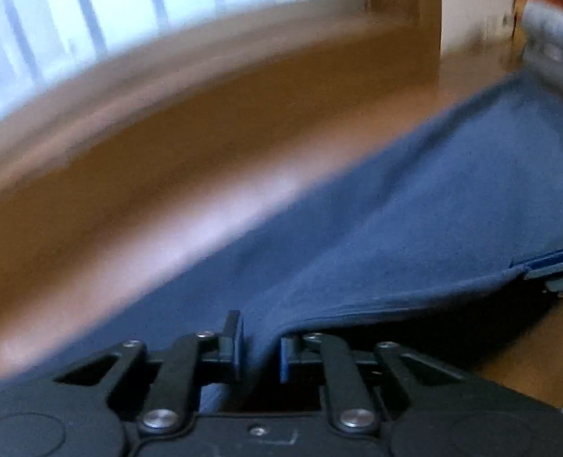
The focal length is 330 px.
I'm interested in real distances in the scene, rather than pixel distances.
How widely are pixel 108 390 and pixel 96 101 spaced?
379 mm

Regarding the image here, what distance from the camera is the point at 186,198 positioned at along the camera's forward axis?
0.33 m

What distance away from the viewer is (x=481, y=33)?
0.60m

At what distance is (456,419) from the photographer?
0.05m

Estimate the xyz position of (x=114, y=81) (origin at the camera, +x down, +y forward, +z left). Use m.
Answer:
(-0.186, 0.347, 0.205)

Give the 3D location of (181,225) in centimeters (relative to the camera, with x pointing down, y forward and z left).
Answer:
(-0.3, 30.1, 9.3)

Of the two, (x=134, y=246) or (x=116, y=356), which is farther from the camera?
(x=134, y=246)

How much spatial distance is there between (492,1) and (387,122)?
2.081 ft

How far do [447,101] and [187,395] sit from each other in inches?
19.21

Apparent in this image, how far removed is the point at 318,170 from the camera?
33.1 cm

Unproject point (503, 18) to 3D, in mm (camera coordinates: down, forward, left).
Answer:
(-575, 617, -617)

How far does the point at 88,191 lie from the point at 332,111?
31.0cm

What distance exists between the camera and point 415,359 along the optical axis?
0.09 metres

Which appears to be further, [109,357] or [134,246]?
[134,246]

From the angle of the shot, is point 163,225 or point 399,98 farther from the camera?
point 399,98

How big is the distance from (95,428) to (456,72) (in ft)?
2.15

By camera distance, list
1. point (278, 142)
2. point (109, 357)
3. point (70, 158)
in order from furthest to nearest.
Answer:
point (278, 142)
point (70, 158)
point (109, 357)

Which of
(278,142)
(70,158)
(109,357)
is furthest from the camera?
(278,142)

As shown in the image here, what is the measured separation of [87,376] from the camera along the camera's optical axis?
0.234 feet

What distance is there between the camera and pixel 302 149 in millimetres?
361

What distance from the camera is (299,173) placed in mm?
330

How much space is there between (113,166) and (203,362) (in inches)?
10.91

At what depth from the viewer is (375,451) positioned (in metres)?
0.05
